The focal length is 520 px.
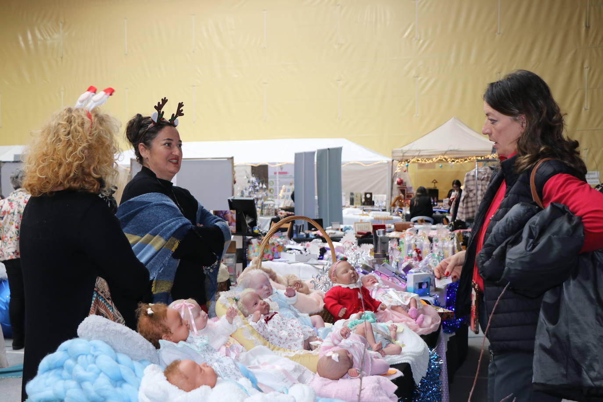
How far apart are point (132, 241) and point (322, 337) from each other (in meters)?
0.94

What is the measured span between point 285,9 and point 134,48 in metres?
4.52

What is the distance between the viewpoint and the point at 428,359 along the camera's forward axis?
2293 millimetres

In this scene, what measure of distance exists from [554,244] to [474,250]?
0.46 meters

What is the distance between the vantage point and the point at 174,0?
48.7 ft

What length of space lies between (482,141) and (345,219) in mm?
3437

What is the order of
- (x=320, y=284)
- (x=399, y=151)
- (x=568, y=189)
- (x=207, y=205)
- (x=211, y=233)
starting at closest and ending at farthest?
(x=568, y=189) < (x=211, y=233) < (x=320, y=284) < (x=207, y=205) < (x=399, y=151)

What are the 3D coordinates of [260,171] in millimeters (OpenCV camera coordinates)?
(-632, -456, 8016)

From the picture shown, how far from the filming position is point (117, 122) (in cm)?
173

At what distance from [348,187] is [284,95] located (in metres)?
3.49

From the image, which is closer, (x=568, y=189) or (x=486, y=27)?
(x=568, y=189)

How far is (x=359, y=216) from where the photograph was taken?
812 cm

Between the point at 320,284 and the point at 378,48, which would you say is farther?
the point at 378,48

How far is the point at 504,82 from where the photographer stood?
165cm

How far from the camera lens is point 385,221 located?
7.25m

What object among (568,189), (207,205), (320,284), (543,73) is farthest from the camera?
(543,73)

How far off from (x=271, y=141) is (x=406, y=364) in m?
9.73

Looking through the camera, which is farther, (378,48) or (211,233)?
(378,48)

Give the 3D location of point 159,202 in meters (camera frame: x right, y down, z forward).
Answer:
(-0.59, 0.01, 2.17)

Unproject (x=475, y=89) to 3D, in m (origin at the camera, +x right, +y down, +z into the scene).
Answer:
(4.37, -2.80, 13.09)

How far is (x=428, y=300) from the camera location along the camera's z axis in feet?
10.3

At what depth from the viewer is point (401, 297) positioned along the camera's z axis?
2926mm

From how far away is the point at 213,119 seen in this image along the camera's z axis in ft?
48.3
